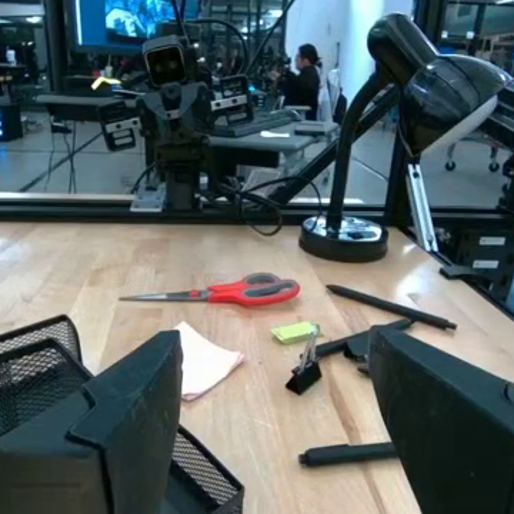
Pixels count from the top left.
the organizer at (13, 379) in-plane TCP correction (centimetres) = left 15; down 12
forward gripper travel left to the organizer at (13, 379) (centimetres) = 16
